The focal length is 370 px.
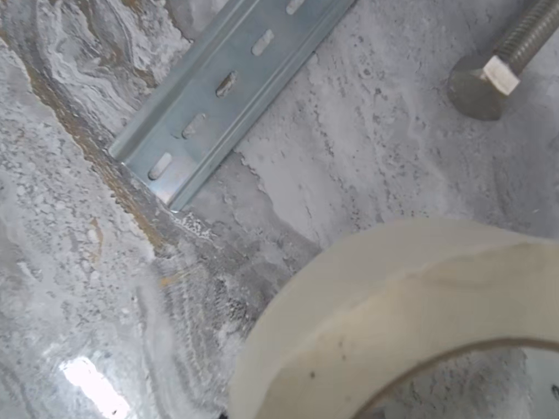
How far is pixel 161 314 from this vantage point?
5.64 inches

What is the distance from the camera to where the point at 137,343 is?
0.142 m

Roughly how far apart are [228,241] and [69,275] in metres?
0.064

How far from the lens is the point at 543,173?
0.150 metres

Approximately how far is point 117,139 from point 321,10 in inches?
3.60

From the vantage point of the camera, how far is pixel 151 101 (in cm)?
14.2

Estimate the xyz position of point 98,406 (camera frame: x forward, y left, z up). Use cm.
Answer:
(14.1, 7.2, -7.4)

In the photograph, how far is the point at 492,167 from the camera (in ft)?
0.491

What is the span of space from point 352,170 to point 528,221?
7.3cm

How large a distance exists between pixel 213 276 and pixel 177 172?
4.0 cm

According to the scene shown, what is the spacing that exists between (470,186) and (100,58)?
15.2 centimetres

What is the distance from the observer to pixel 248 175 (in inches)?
5.78

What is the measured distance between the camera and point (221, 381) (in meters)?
0.143

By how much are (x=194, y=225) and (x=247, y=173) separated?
0.093 feet

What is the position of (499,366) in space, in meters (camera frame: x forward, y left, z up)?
(0.146, -0.088, -0.059)

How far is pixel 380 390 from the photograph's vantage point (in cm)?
6.8

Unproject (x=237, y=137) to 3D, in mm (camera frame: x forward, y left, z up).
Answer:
(147, 17, 26)

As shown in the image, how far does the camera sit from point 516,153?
0.493ft
